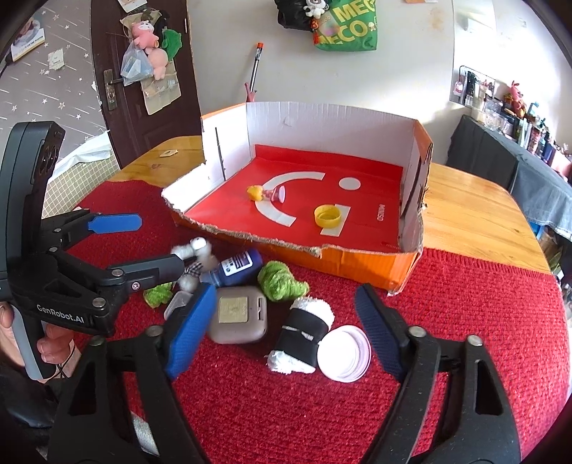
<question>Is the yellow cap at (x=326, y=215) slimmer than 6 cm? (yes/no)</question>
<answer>yes</answer>
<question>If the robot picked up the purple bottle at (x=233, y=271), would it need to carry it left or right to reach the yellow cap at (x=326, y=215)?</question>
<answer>right</answer>
